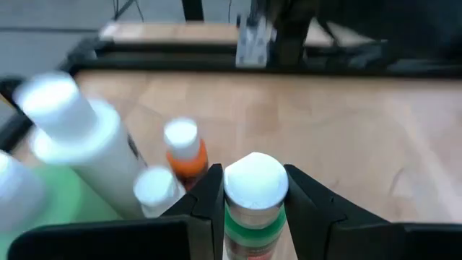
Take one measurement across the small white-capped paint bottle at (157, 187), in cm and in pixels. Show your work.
True span ≈ 2.7 cm
Opposite edges: (140, 202), (174, 175)
Span in pixels = sqrt((174 - 140)^2 + (202 - 175)^2) = 43 px
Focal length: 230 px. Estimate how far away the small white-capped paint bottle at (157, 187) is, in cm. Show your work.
Depth = focal length * true span / span in pixels = 230 * 2.7 / 43 = 14.4 cm
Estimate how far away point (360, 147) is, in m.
0.299
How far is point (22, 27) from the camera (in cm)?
239.2
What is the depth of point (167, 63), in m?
0.416
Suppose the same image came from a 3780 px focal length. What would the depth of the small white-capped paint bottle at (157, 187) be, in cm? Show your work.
Depth = focal length * true span / span in pixels = 3780 * 2.7 / 43 = 237.3 cm
